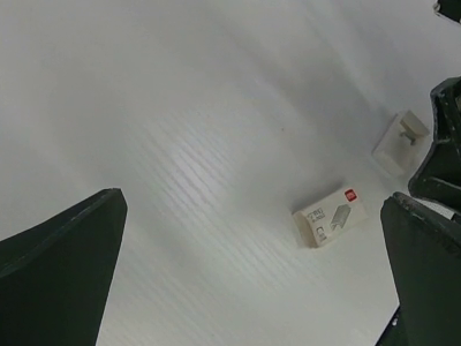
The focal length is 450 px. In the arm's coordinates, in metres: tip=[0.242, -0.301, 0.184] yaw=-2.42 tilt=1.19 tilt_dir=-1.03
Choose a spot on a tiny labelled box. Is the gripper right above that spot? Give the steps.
Tiny labelled box: at (340, 211)
Where the gripper would land: (152, 238)
Error right in the image: about 0.138 m
Error up in the image: about 0.022 m
Image right, in the arm's axes = (cos(yaw), sin(yaw)) = (cos(-2.42), sin(-2.42)) = (-0.751, -0.661)
Image up, in the arm's axes = (-sin(yaw), cos(yaw)) = (0.661, -0.751)
Move = error right * image right + error up * image up = 0.138 * (-0.751, -0.661) + 0.022 * (0.661, -0.751) = (-0.089, -0.108) m
Goal = tip + move = (0.242, -0.301) + (-0.089, -0.108) = (0.153, -0.409) m
Length of the move = sqrt((-0.089)^2 + (-0.108)^2) = 0.140 m
Lined up (within 0.02 m)? 0.140 >= 0.02, so no
